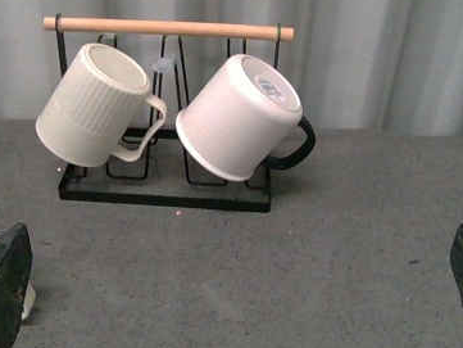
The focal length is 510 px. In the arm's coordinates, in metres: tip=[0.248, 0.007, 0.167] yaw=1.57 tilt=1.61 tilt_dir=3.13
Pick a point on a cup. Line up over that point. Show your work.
Cup: at (104, 89)
Going straight down, the gripper lands: below the picture
Offset right in the picture ≈ -0.085 m
Offset up in the picture ≈ 0.339 m
Picture right, in the arm's axes = (cos(yaw), sin(yaw)) = (cos(1.57), sin(1.57)) = (0.001, 1.000)
Picture up, in the arm's axes = (-sin(yaw), cos(yaw)) = (-1.000, 0.001)
Move = offset right · picture right + offset up · picture up = -0.085 · (0.001, 1.000) + 0.339 · (-1.000, 0.001) = (-0.339, -0.085) m
Target = tip + move = (0.248, 0.007) + (-0.339, -0.085) = (-0.091, -0.078) m
Length of the move = √((-0.339)² + (-0.085)²) = 0.349 m
Lined up already (within 0.02 m)? 0.349 ≥ 0.02, so no
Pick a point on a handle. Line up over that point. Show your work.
Handle: at (127, 154)
Going straight down, the gripper lands: below the picture
Offset right in the picture ≈ -0.074 m
Offset up in the picture ≈ 0.370 m
Picture right, in the arm's axes = (cos(yaw), sin(yaw)) = (cos(1.57), sin(1.57)) = (0.001, 1.000)
Picture up, in the arm's axes = (-sin(yaw), cos(yaw)) = (-1.000, 0.001)
Move = offset right · picture right + offset up · picture up = -0.074 · (0.001, 1.000) + 0.370 · (-1.000, 0.001) = (-0.370, -0.074) m
Target = tip + move = (0.248, 0.007) + (-0.370, -0.074) = (-0.122, -0.067) m
Length of the move = √((-0.370)² + (-0.074)²) = 0.377 m
Lined up already (within 0.02 m)? 0.377 ≥ 0.02, so no
